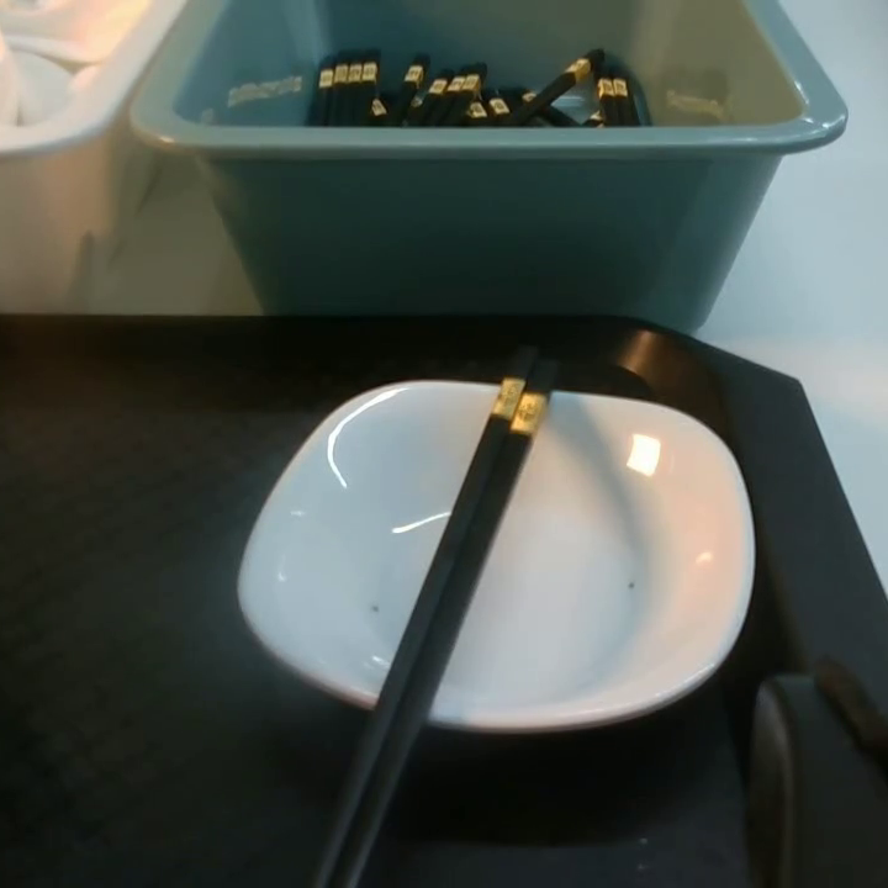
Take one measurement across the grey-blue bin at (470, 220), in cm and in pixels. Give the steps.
Real size ≈ 17.9 cm
Edge pixels: (200, 165), (776, 165)
Size in the image = 776 - 200 = 576 px
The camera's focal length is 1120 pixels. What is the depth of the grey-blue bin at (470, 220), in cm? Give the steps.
Depth = focal length * real size / size in the image = 1120 * 17.9 / 576 = 34.8 cm
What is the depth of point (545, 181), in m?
0.350
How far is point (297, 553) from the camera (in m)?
0.296
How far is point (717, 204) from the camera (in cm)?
36.3
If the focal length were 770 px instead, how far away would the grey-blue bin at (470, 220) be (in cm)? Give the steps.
Depth = focal length * real size / size in the image = 770 * 17.9 / 576 = 23.9 cm
